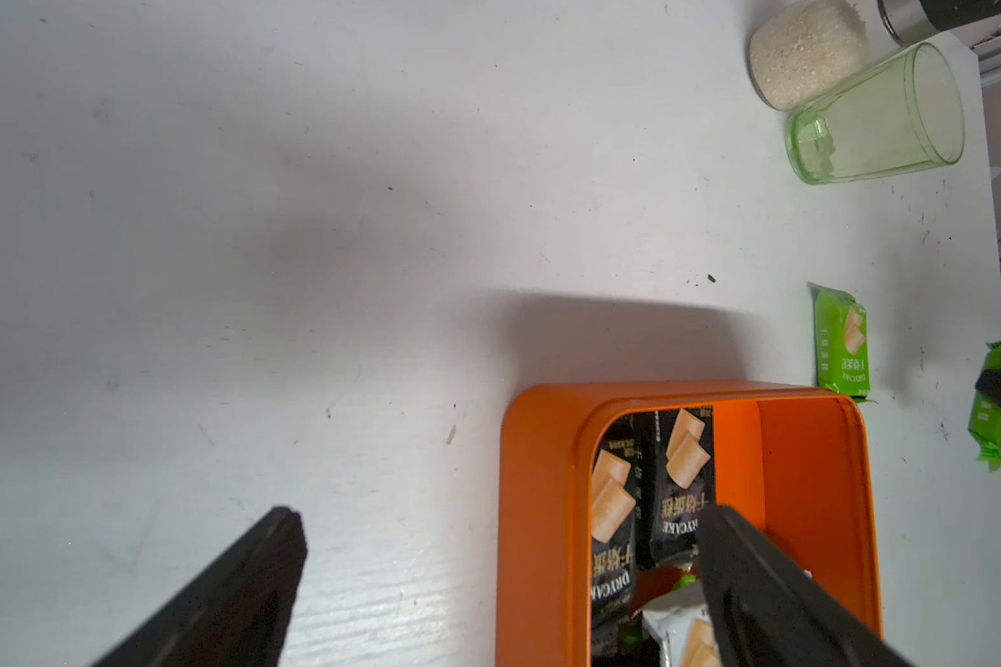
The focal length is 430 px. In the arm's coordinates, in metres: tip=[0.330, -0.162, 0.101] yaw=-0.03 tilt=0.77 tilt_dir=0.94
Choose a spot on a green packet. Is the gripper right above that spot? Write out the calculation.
Green packet: pixel (841, 326)
Where the gripper would land: (398, 443)
Gap right in the image ≈ 0.312 m
Gap up in the image ≈ 0.048 m
Image right, in the arm's axes = (cos(yaw), sin(yaw)) = (cos(-0.03), sin(-0.03)) = (1.000, -0.030)
Image up, in the arm's axes = (-sin(yaw), cos(yaw)) = (0.030, 1.000)
Move = gap right × image right + gap up × image up = 0.312 × (1.000, -0.030) + 0.048 × (0.030, 1.000) = (0.313, 0.039) m
Target = tip + move = (0.330, -0.162) + (0.313, 0.039) = (0.643, -0.123) m
Distance to move = √(0.313² + 0.039²) = 0.315 m
Lined up (within 0.02 m)? 0.315 ≥ 0.02, so no
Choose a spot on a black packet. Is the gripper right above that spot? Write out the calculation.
Black packet: pixel (674, 456)
Where the gripper would land: (398, 443)
Gap right in the image ≈ 0.119 m
Gap up in the image ≈ -0.011 m
Image right, in the arm's axes = (cos(yaw), sin(yaw)) = (cos(-0.03), sin(-0.03)) = (1.000, -0.030)
Image up, in the arm's axes = (-sin(yaw), cos(yaw)) = (0.030, 1.000)
Move = gap right × image right + gap up × image up = 0.119 × (1.000, -0.030) + (-0.011) × (0.030, 1.000) = (0.119, -0.015) m
Target = tip + move = (0.330, -0.162) + (0.119, -0.015) = (0.449, -0.177) m
Distance to move = √(0.119² + (-0.015)²) = 0.120 m
Lined up (within 0.02 m)? 0.120 ≥ 0.02, so no
